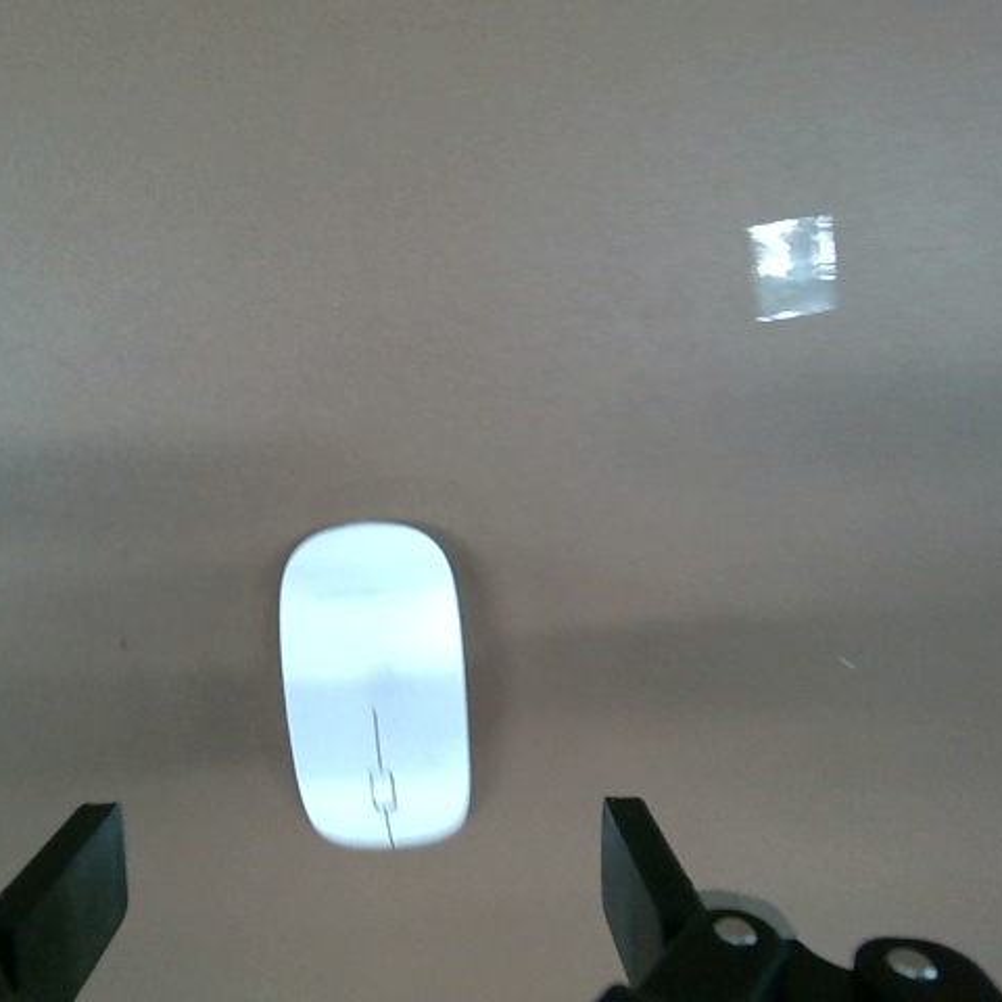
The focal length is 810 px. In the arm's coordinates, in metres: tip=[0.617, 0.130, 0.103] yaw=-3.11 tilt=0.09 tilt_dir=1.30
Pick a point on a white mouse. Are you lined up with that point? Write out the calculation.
White mouse: at (372, 625)
Spot straight below the gripper: (393, 651)
Gap right in the image ≈ -0.007 m
Gap up in the image ≈ 0.009 m
Image right, in the arm's axes = (cos(yaw), sin(yaw)) = (cos(-3.11), sin(-3.11)) = (-1.000, -0.032)
Image up, in the arm's axes = (-sin(yaw), cos(yaw)) = (0.032, -1.000)
Move = gap right · image right + gap up · image up = -0.007 · (-1.000, -0.032) + 0.009 · (0.032, -1.000) = (0.007, -0.009) m
Target = tip + move = (0.617, 0.130) + (0.007, -0.009) = (0.624, 0.121) m
Length of the move = √(0.007² + (-0.009)²) = 0.011 m
Lined up (within 0.02 m)? 0.011 < 0.02, so yes
